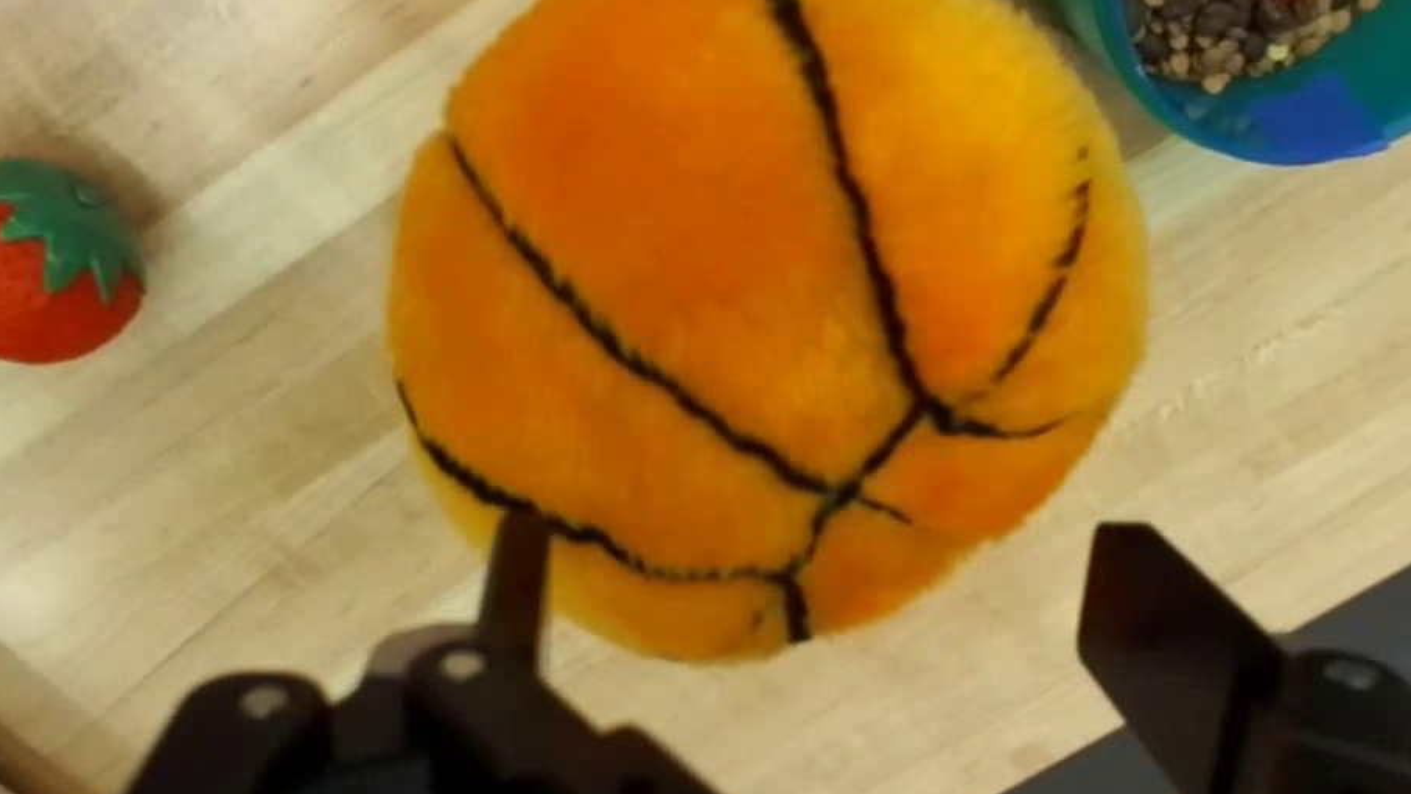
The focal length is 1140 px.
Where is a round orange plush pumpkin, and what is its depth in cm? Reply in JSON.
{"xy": [679, 262], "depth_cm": 16.0}
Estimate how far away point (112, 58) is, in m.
0.256
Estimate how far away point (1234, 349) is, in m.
0.338
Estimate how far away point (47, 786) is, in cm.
34.4
